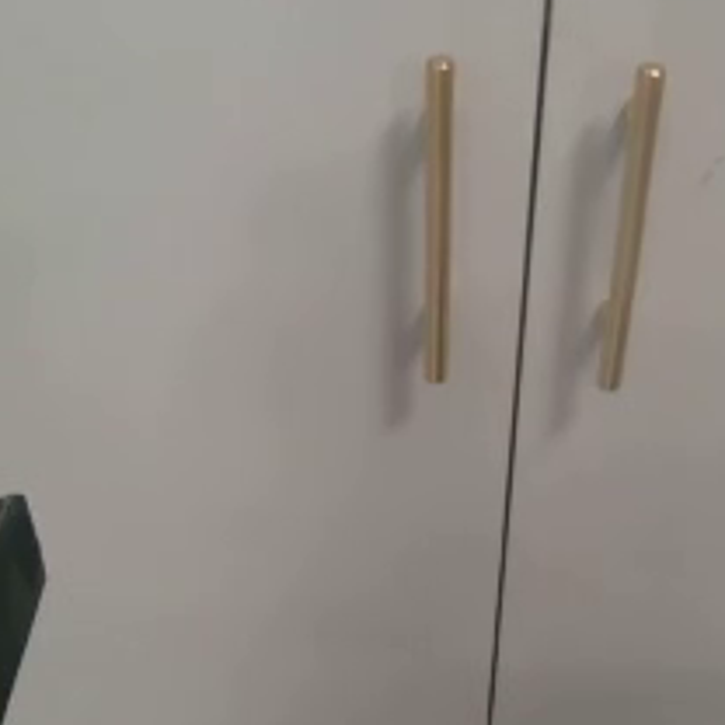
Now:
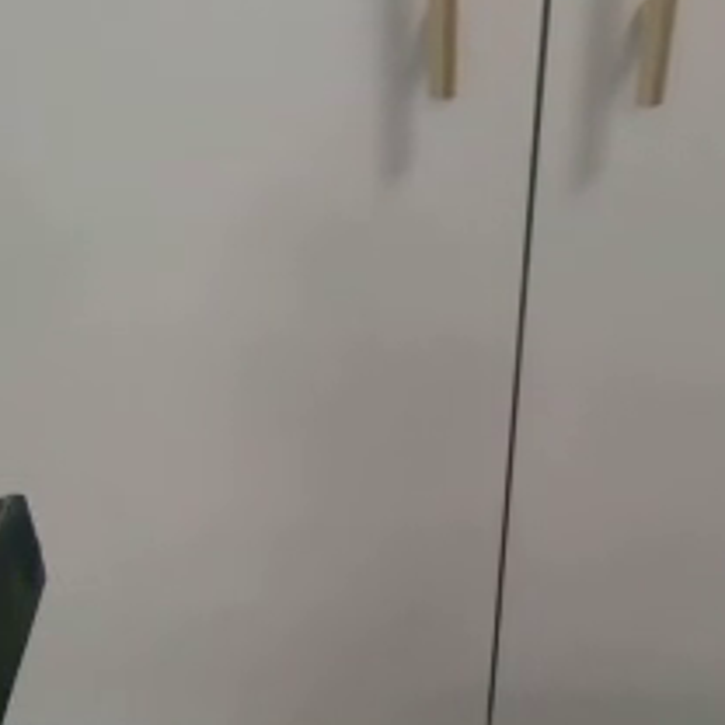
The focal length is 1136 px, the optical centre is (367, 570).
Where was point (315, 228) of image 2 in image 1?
[328, 463]
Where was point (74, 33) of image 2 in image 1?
[127, 321]
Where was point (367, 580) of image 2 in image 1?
[372, 724]
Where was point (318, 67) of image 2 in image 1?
[333, 349]
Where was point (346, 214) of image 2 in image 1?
[355, 453]
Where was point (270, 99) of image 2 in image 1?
[291, 370]
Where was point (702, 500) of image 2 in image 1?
[664, 666]
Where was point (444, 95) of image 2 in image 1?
[439, 375]
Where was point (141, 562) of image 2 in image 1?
[171, 708]
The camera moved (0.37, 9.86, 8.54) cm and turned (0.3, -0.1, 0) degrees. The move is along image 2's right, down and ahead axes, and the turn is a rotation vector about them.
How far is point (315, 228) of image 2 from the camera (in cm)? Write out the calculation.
In image 1: (328, 463)
Lens distortion: small
With the camera's turn undone = (328, 463) rotated by (-0.3, 0.1, 0) degrees = (330, 469)
Disparity in y = 469 − 228 = 241 px
Pixels from centre = 469 − 570 = -101 px
Depth = (focal length × move down − pixels from centre × move ahead) / disparity = (1136 × 9.86 − (-101) × 8.54) / 241 = (11200.96 − (-862.54)) / 241 = 12063.5 / 241 = 50.1 cm
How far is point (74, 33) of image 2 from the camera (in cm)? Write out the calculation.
In image 1: (127, 321)
Lens distortion: small
With the camera's turn undone = (127, 321) rotated by (-0.3, 0.1, 0) degrees = (129, 327)
Disparity in y = 327 − 33 = 294 px
Pixels from centre = 327 − 570 = -243 px
Depth = (focal length × move down − pixels from centre × move ahead) / disparity = (1136 × 9.86 − (-243) × 8.54) / 294 = (11200.96 − (-2075.22)) / 294 = 13276.18 / 294 = 45.2 cm
